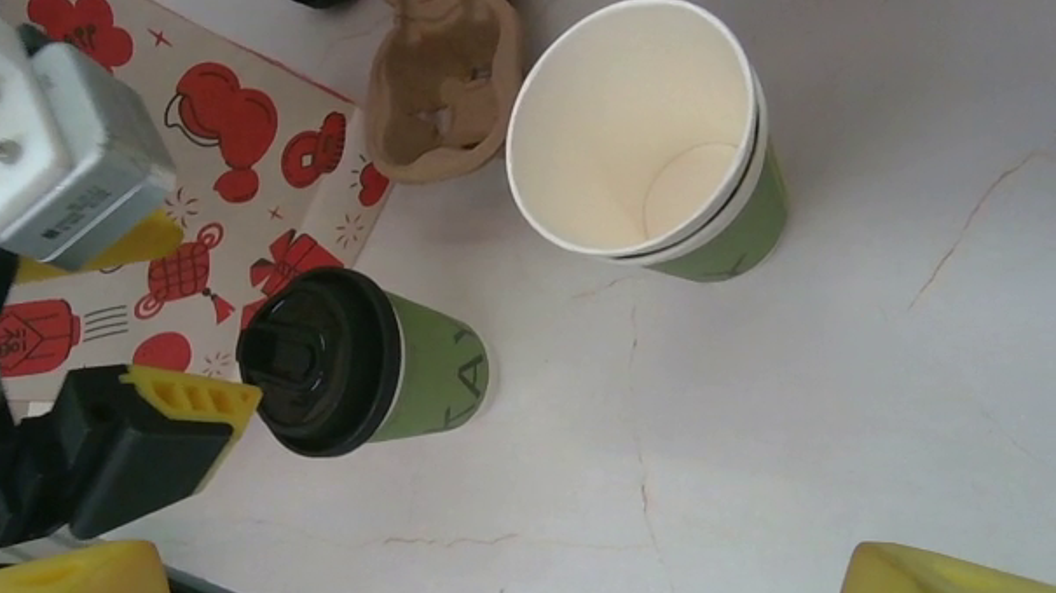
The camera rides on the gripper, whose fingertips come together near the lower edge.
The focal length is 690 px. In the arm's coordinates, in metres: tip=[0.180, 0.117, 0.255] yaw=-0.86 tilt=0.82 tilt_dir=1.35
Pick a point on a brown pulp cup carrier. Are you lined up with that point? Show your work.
Brown pulp cup carrier: at (447, 35)
Spot straight below the gripper: (803, 485)
Error right in the image ≈ -0.168 m
Error up in the image ≈ 0.250 m
Image right, in the arm's axes = (cos(yaw), sin(yaw)) = (cos(-0.86), sin(-0.86)) = (0.652, -0.758)
Image up, in the arm's axes = (-sin(yaw), cos(yaw)) = (0.758, 0.652)
Move = error right × image right + error up × image up = -0.168 × (0.652, -0.758) + 0.250 × (0.758, 0.652) = (0.080, 0.290) m
New position = tip + move = (0.180, 0.117) + (0.080, 0.290) = (0.260, 0.407) m
Length of the move = √(0.080² + 0.290²) = 0.301 m
Lined up (within 0.02 m)? 0.301 ≥ 0.02, so no
